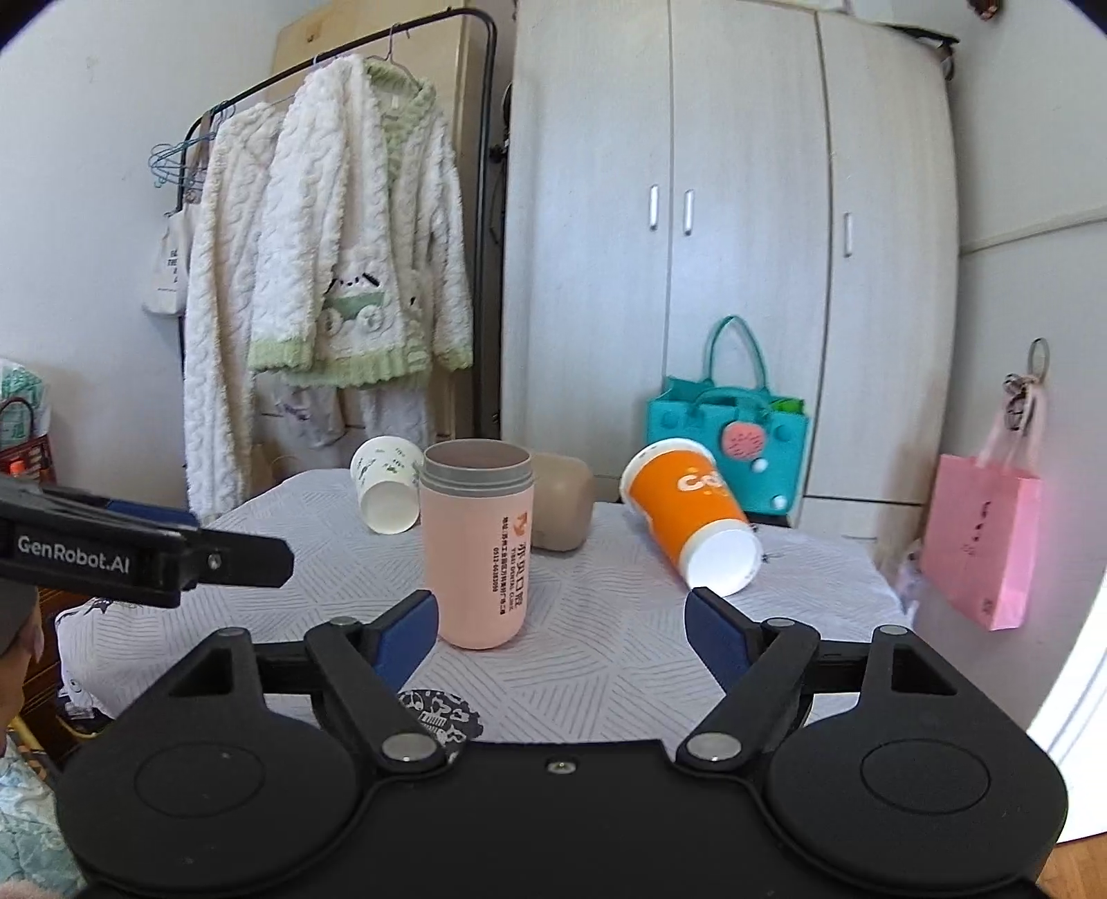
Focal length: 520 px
Can the hand, opened 0.03 m, get around the orange cup at (674, 482)? Return a boolean. false
What's the camera depth reading for the pink paper bag at (986, 503), in meters? Roughly is fine. It's about 0.69 m away.
Quick check: how far is the pink paper bag at (986, 503) from the orange cup at (674, 482), in meters? Roughly is fine. My estimate is 0.73 m.
What distance is the orange cup at (674, 482) from the camera at, in meters? Roughly is fine. 0.40 m, roughly.
